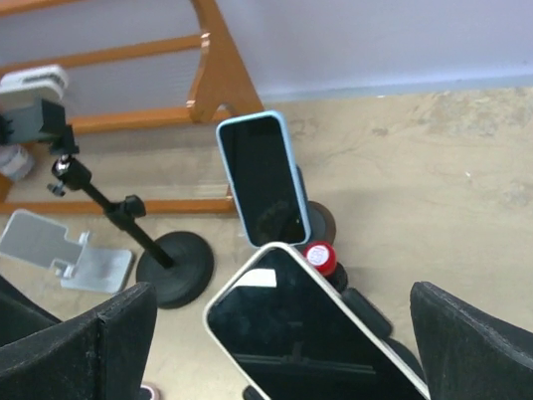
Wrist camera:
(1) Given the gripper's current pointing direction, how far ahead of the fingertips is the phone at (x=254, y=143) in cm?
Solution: 28.2 centimetres.
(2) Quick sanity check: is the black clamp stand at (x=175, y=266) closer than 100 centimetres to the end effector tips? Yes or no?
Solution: Yes.
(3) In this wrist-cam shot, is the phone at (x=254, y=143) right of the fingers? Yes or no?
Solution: No.
